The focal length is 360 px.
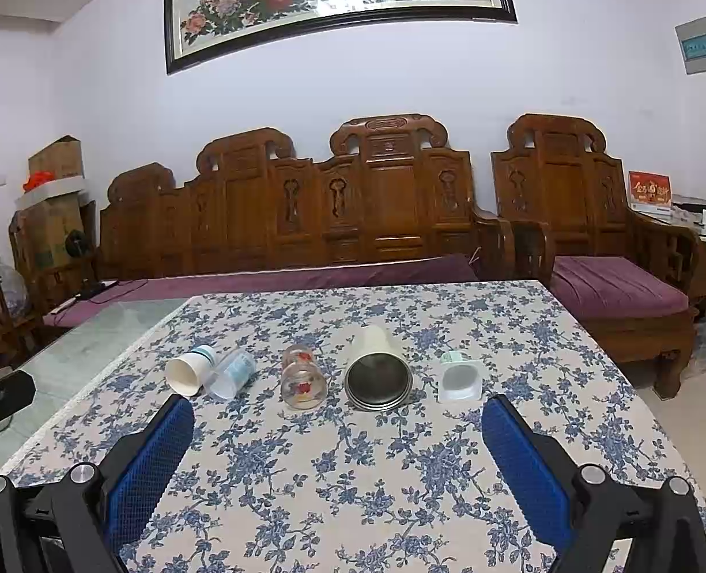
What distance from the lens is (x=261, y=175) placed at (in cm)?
159.0

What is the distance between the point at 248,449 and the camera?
405mm

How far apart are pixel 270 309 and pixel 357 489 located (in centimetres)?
57.0

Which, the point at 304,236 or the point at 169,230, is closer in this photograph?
the point at 304,236

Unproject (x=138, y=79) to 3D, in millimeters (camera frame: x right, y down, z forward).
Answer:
(-1233, -1235, 1533)

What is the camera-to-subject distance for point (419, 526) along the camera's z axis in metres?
0.28

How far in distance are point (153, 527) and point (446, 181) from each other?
1.52m

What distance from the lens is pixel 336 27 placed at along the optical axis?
1.35 meters

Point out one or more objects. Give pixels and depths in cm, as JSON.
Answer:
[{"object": "wooden chair", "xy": [616, 258], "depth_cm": 126.7}, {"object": "paper cup", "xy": [189, 368], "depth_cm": 51.1}]

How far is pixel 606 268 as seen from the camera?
45.08 inches

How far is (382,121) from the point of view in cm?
145.7

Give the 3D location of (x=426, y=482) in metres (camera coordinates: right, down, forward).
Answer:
(0.081, 0.210, 0.336)

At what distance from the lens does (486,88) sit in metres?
1.35

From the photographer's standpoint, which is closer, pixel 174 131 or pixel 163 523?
pixel 163 523

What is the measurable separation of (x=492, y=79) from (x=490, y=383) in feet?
4.72

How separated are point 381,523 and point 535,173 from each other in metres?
1.53

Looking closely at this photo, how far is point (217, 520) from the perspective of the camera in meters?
0.30

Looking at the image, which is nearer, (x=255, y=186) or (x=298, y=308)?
(x=298, y=308)
